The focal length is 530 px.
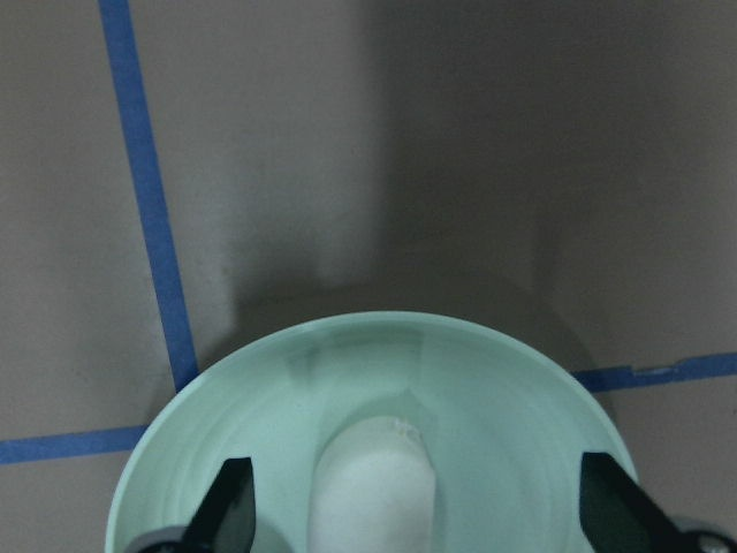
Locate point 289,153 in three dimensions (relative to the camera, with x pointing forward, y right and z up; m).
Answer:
(0.193, -0.030, 0.045)

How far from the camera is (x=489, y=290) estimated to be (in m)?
0.21

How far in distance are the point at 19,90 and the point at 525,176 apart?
0.598ft

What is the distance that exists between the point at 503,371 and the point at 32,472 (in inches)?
7.43

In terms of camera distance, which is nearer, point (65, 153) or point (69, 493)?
point (65, 153)

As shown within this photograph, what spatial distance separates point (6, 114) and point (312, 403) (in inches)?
5.92

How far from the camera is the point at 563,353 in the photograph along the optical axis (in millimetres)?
215

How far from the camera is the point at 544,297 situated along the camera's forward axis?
0.688 feet

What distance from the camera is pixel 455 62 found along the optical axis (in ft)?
0.62

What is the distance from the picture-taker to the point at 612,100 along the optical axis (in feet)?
0.64

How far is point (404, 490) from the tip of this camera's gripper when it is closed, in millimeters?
47

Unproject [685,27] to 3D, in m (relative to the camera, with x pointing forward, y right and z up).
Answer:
(0.193, 0.114, 0.091)

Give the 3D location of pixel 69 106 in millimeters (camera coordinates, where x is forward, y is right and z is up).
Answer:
(186, -105, 60)

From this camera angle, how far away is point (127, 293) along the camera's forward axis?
20.0 centimetres

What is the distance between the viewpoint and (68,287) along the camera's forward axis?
19.8 centimetres

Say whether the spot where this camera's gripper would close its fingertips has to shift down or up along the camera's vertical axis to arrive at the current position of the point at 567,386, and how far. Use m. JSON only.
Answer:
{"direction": "up", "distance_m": 0.020}

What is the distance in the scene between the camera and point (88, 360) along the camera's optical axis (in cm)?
20.4

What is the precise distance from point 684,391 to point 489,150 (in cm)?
13.0

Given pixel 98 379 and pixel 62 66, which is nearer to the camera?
pixel 62 66

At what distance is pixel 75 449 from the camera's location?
0.691ft

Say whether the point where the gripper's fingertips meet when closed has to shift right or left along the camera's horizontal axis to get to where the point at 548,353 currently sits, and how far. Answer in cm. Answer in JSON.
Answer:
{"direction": "right", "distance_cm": 5.9}

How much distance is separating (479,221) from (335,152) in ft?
0.20

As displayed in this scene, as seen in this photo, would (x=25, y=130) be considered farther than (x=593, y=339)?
No

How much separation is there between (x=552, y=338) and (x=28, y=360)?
20.3 cm

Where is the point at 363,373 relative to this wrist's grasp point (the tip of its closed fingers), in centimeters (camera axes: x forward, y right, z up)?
(4.5, -1.6, 2.1)
